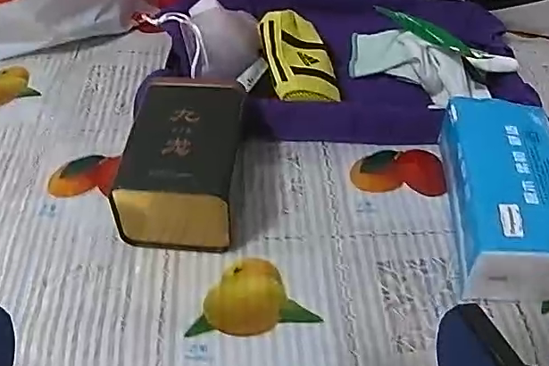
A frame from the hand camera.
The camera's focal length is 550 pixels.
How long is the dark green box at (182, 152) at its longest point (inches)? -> Approx. 5.1in.
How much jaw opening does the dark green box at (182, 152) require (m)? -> Approx. 0.079m.
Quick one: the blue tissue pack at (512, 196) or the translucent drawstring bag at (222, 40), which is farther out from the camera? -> The translucent drawstring bag.
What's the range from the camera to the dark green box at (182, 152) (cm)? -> Approx. 36.8cm.
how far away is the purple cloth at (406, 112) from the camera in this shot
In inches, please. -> Approx. 17.1in.
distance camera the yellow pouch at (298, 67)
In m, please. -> Approx. 0.465m.
